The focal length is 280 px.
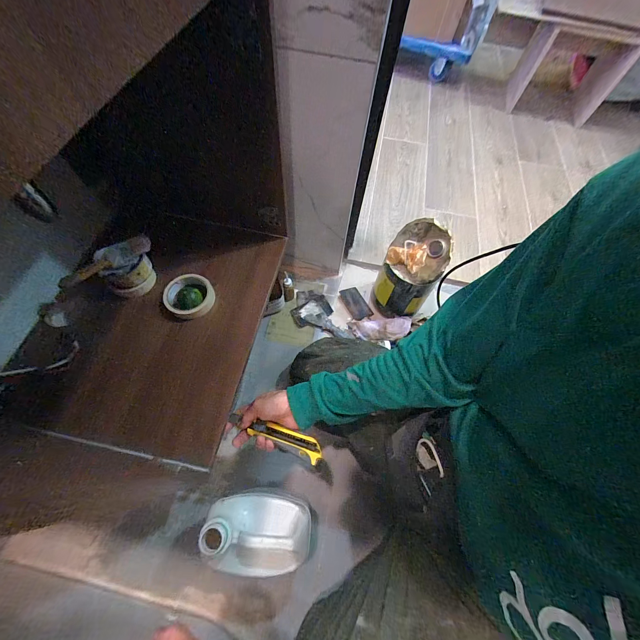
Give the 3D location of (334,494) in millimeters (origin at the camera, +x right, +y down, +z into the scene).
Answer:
(35, 417, 669)

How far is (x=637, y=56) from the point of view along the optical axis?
1340mm

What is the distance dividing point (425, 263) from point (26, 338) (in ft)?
2.755

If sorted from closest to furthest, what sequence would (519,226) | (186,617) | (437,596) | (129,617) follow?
1. (437,596)
2. (129,617)
3. (186,617)
4. (519,226)

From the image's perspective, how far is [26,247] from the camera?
20.41 inches

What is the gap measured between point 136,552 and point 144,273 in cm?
59.6

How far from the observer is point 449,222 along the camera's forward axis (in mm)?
1137

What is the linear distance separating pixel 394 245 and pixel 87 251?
0.698m

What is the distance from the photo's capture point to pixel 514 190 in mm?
1220

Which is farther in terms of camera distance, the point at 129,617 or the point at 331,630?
the point at 129,617

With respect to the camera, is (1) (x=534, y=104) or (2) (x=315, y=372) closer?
(2) (x=315, y=372)

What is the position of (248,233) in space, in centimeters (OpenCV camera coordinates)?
(-17.2, -20.8, 67.3)

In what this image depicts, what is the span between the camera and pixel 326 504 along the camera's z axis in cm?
65.9

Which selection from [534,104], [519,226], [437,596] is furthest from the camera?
[534,104]

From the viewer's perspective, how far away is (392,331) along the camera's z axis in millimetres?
821

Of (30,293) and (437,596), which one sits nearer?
(437,596)

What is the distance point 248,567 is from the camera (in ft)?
1.478

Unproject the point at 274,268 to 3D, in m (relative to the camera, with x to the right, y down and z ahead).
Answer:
(-0.123, -0.139, 0.758)

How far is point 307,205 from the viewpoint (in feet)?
2.463

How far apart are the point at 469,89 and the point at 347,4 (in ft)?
7.025

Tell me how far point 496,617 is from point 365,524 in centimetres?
31.3

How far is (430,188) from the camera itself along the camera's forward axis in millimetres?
1227

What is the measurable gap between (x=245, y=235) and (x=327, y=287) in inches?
13.51
